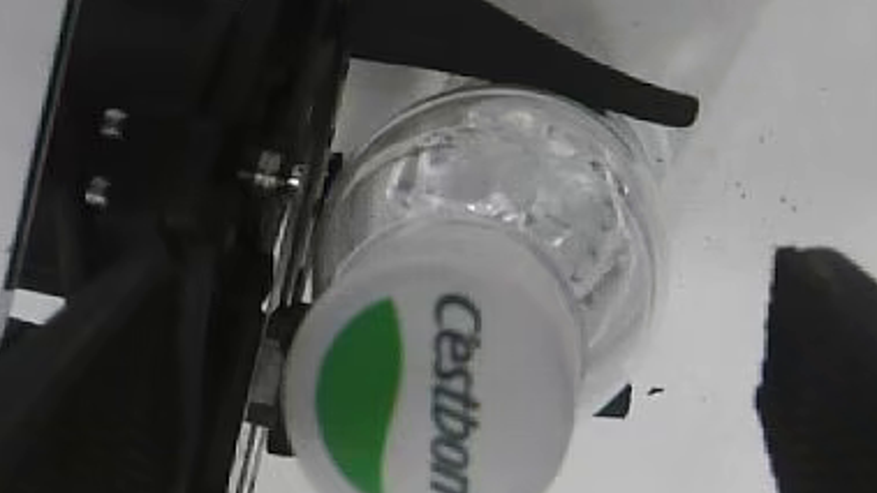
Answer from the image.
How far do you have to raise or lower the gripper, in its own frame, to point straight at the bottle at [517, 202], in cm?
down by 2.1 cm
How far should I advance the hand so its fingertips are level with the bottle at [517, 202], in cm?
6.7 cm
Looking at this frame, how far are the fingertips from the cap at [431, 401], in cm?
1.0 cm
